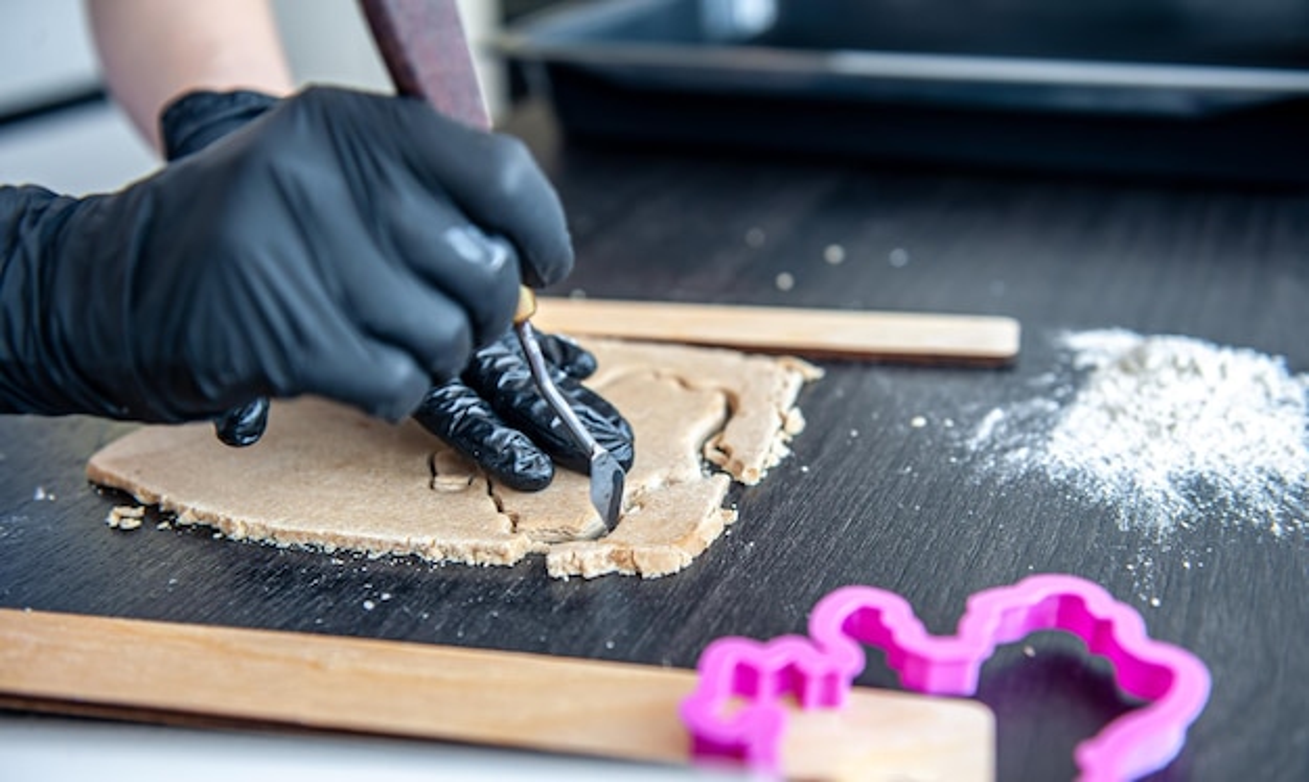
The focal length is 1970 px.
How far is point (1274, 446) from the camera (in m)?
0.650
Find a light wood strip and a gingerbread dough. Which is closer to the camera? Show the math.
Light wood strip: pixel (793, 331), depth ≈ 74.0 cm
Gingerbread dough: pixel (458, 502), depth ≈ 62.9 cm
Comparison: 62.9 < 74.0
Answer: gingerbread dough
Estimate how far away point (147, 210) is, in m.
0.567
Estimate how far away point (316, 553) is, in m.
0.616
